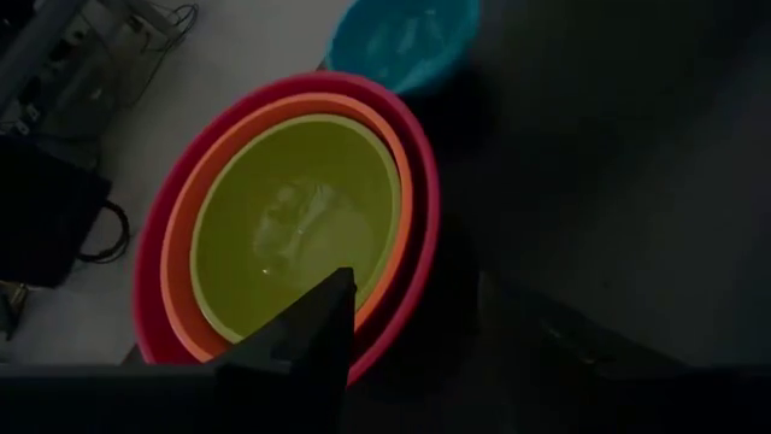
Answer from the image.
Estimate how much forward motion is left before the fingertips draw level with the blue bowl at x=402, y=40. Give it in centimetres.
37.3
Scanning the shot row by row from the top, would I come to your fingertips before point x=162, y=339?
yes
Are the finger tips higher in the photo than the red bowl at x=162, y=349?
yes
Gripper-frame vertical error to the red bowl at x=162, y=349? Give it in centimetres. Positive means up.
-12.2
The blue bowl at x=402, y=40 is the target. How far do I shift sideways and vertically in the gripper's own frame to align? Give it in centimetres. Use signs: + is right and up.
(0.5, 9.6)
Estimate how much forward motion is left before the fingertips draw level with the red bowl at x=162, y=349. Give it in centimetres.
12.8
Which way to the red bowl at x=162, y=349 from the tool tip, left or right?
left
